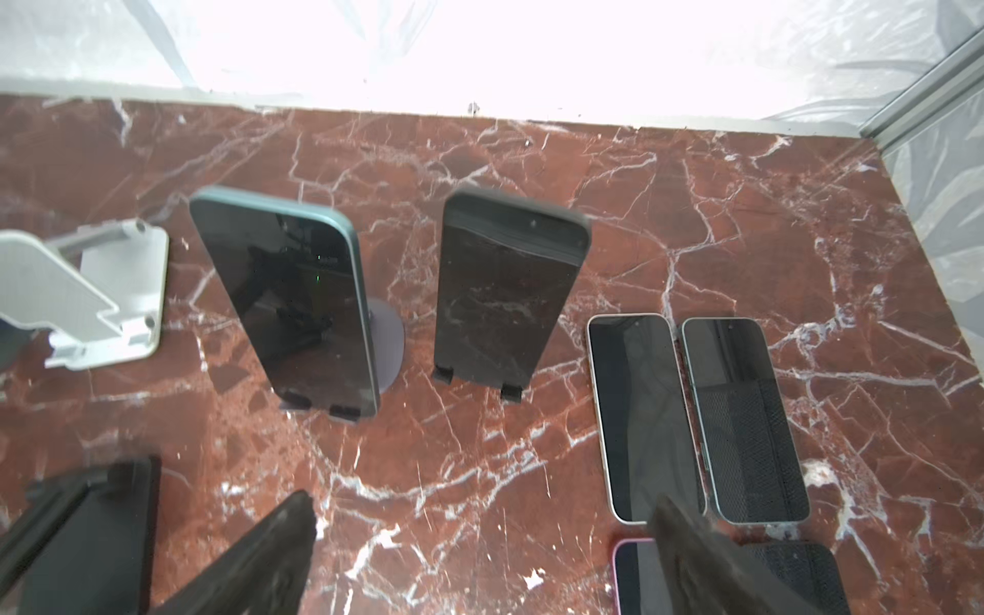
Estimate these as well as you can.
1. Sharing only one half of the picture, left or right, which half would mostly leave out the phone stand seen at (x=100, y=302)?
right
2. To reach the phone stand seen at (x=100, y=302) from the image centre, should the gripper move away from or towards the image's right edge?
away from
